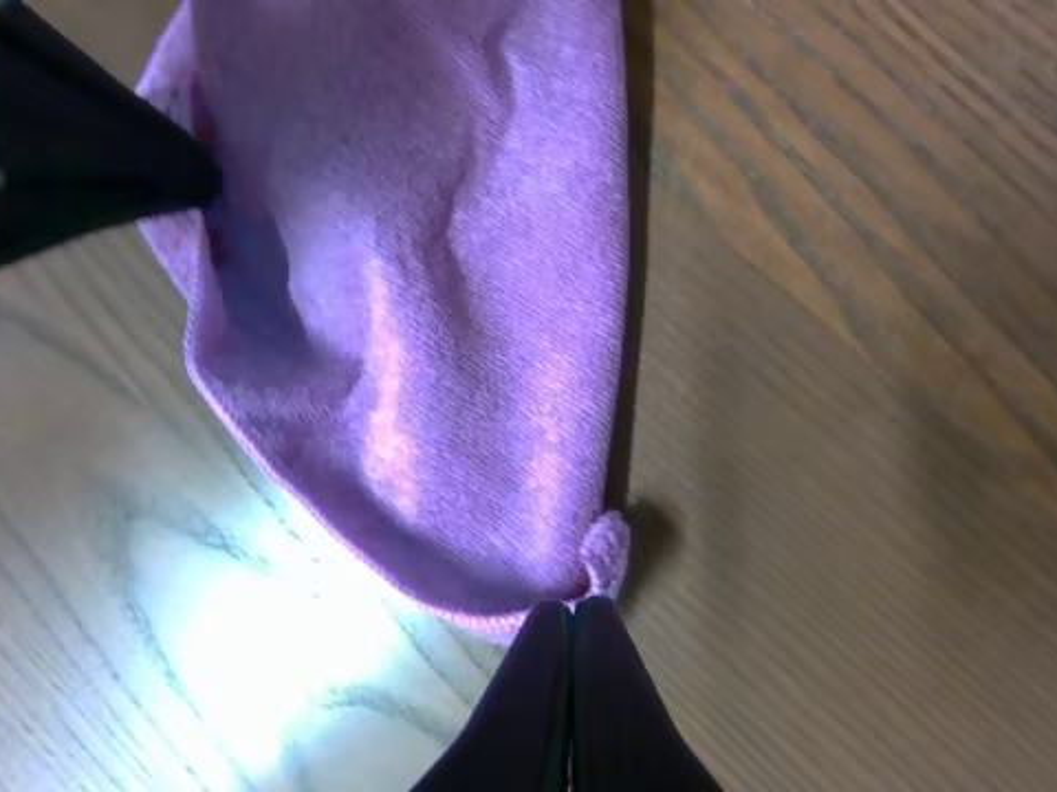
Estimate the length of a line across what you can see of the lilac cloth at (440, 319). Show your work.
Physical span ≈ 13.5 cm
Edge pixels: (190, 319), (622, 319)
Span in pixels = 622 - 190 = 432 px
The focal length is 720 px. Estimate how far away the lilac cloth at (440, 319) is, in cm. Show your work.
Distance = focal length * physical span / span in pixels = 720 * 13.5 / 432 = 22.5 cm
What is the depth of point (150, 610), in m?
0.261
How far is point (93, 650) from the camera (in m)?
0.264
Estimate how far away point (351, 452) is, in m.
0.238
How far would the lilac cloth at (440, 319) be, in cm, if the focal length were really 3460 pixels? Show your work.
Distance = focal length * physical span / span in pixels = 3460 * 13.5 / 432 = 108.1 cm
